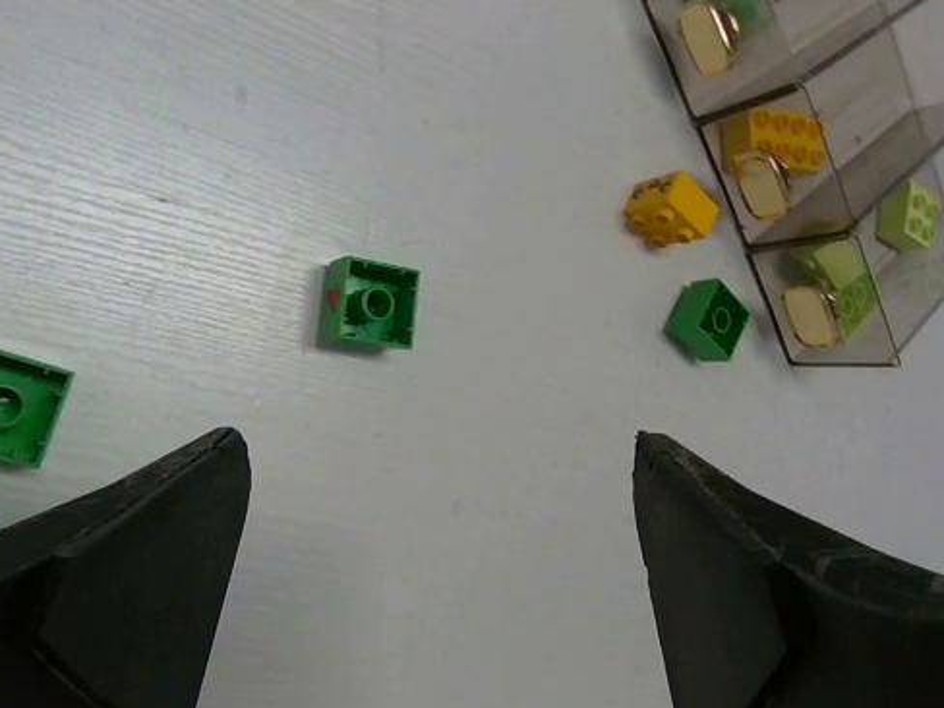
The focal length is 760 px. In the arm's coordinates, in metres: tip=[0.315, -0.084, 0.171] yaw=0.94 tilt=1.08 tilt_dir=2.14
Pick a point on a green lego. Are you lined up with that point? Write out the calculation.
Green lego: at (0, 403)
Going straight down, the gripper lands at: (215, 435)
Offset right in the picture ≈ -0.070 m
Offset up in the picture ≈ 0.011 m
Picture right, in the arm's axes = (cos(yaw), sin(yaw)) = (cos(0.94), sin(0.94)) = (0.590, 0.808)
Picture up, in the arm's axes = (-sin(yaw), cos(yaw)) = (-0.808, 0.590)
Move = offset right · picture right + offset up · picture up = -0.070 · (0.590, 0.808) + 0.011 · (-0.808, 0.590) = (-0.050, -0.050) m
Goal = tip + move = (0.315, -0.084) + (-0.050, -0.050) = (0.265, -0.134) m
Distance to move = √((-0.050)² + (-0.050)²) = 0.071 m
Lined up (within 0.02 m)? 0.071 ≥ 0.02, so no
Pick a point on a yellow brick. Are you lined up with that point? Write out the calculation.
Yellow brick: at (670, 209)
Going straight down, the gripper lands at: (215, 435)
Offset right in the picture ≈ 0.205 m
Offset up in the picture ≈ 0.108 m
Picture right, in the arm's axes = (cos(yaw), sin(yaw)) = (cos(0.94), sin(0.94)) = (0.590, 0.808)
Picture up, in the arm's axes = (-sin(yaw), cos(yaw)) = (-0.808, 0.590)
Move = offset right · picture right + offset up · picture up = 0.205 · (0.590, 0.808) + 0.108 · (-0.808, 0.590) = (0.034, 0.229) m
Goal = tip + move = (0.315, -0.084) + (0.034, 0.229) = (0.349, 0.145) m
Distance to move = √(0.034² + 0.229²) = 0.232 m
Lined up (within 0.02 m)? 0.232 ≥ 0.02, so no
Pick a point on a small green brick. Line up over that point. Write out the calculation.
Small green brick: at (708, 318)
Going straight down, the gripper lands at: (215, 435)
Offset right in the picture ≈ 0.243 m
Offset up in the picture ≈ 0.059 m
Picture right, in the arm's axes = (cos(yaw), sin(yaw)) = (cos(0.94), sin(0.94)) = (0.590, 0.808)
Picture up, in the arm's axes = (-sin(yaw), cos(yaw)) = (-0.808, 0.590)
Move = offset right · picture right + offset up · picture up = 0.243 · (0.590, 0.808) + 0.059 · (-0.808, 0.590) = (0.096, 0.231) m
Goal = tip + move = (0.315, -0.084) + (0.096, 0.231) = (0.411, 0.147) m
Distance to move = √(0.096² + 0.231²) = 0.250 m
Lined up to begin with (within 0.02 m)? 0.250 ≥ 0.02, so no
